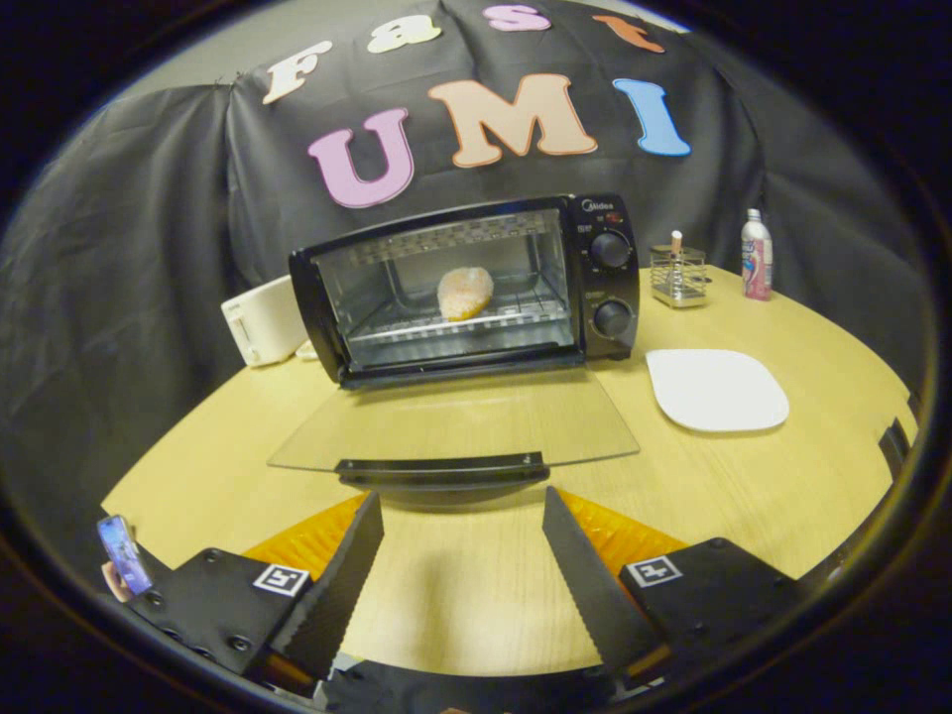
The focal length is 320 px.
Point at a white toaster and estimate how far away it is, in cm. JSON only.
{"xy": [264, 318], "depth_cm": 50.6}
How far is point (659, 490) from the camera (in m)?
0.175
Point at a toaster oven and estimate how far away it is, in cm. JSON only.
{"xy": [533, 259], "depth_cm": 48.1}
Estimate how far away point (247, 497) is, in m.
0.229
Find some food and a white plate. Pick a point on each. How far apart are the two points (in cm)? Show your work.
Food: at (467, 281), depth: about 33.0 cm
White plate: at (718, 393), depth: about 23.4 cm
Difference across the image: about 26.9 cm
Depth difference = 33.0 - 23.4 = 9.6 cm
Straight-line distance = sqrt(difference across the image^2 + depth difference^2) = sqrt(26.9^2 + 9.6^2) = 28.6 cm
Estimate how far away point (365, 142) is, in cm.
59.7
